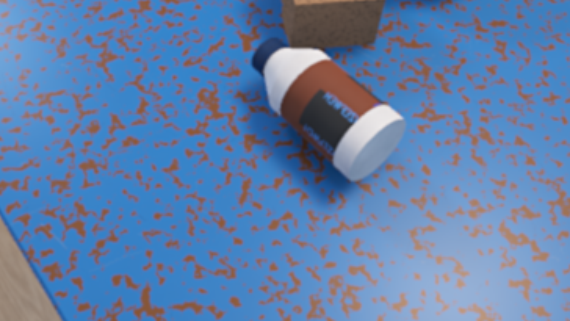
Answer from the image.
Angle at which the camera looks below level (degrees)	54
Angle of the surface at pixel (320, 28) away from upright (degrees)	0
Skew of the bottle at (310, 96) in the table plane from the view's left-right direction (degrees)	49
